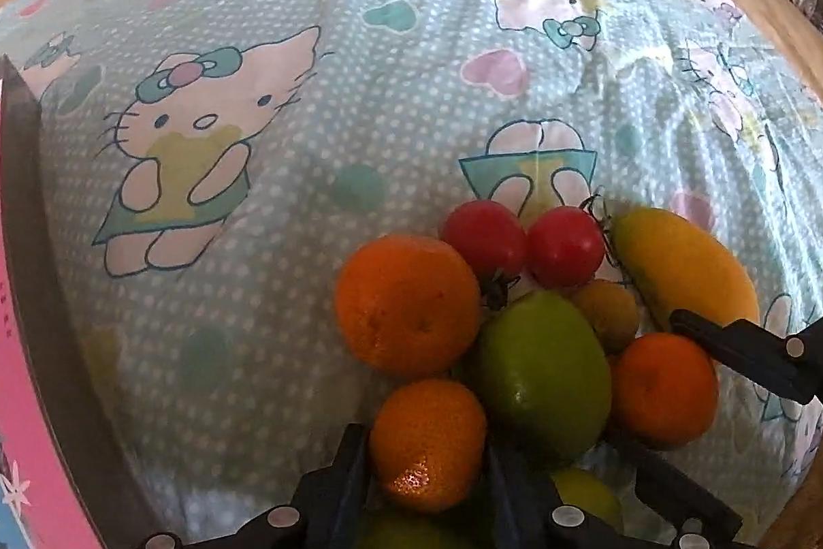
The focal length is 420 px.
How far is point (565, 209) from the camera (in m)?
0.142
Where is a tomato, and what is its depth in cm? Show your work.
Position in the image: (485, 238)
Edge pixels: (460, 206), (519, 273)
Size in pixels = √((519 - 460)² + (273 - 206)²) = 89 px
Actual size ≈ 3.0 cm
Depth = focal length × actual size / size in pixels = 420 × 3.0 / 89 = 14.2 cm
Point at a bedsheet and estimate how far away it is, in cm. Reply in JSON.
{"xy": [372, 69], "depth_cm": 15.3}
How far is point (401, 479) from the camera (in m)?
0.103
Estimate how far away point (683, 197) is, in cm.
17.2
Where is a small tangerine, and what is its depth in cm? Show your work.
Position in the image: (427, 443)
Edge pixels: (416, 511), (436, 379)
Size in pixels = √((436 - 416)² + (511 - 379)²) = 134 px
Actual size ≈ 3.6 cm
Depth = focal length × actual size / size in pixels = 420 × 3.6 / 134 = 11.3 cm
